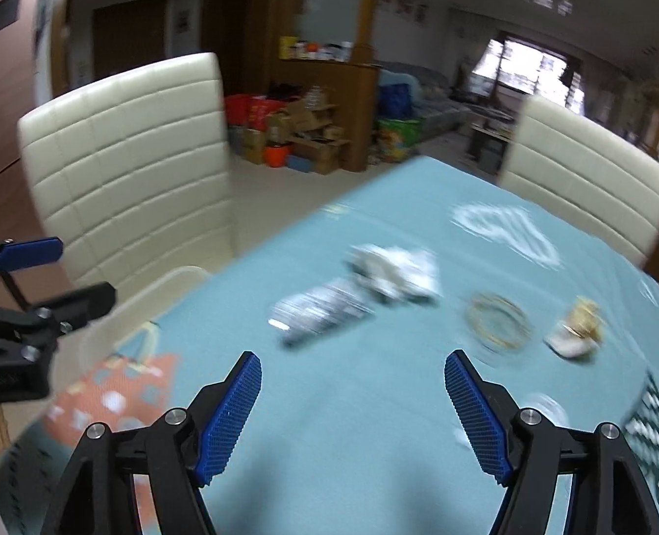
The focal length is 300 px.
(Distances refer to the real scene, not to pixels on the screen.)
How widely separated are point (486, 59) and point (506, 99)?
84.6 cm

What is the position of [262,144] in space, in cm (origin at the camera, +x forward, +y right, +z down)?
(228.7, -55.4, -100.7)

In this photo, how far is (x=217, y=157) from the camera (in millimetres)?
549

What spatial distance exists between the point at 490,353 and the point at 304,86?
2481 mm

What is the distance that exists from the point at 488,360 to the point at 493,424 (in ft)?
0.554

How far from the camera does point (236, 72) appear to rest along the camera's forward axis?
2.739 meters

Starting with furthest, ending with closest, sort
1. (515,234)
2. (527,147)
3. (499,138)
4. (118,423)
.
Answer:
(499,138) > (527,147) > (515,234) > (118,423)

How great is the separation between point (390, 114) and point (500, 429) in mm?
2767

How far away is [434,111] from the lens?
10.067 feet

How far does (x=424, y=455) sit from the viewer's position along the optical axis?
15.5 centimetres

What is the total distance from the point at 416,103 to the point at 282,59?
133.7 centimetres

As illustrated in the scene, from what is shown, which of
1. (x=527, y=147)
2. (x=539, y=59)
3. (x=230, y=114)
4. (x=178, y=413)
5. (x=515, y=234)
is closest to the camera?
(x=178, y=413)

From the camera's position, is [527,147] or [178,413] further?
[527,147]

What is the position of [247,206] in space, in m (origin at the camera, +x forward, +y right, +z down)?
(1.856, -0.523, -0.388)

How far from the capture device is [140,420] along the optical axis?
0.157m

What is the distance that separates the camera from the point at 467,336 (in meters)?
0.228

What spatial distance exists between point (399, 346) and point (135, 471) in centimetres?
19.6

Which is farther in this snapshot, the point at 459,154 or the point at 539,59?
the point at 539,59

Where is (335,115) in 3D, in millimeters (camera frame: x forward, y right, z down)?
(2129, 28, -1178)

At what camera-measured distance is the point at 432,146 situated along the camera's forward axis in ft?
10.043

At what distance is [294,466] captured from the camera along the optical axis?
5.87 inches

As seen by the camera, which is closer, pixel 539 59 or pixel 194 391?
pixel 194 391

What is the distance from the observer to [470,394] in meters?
0.083
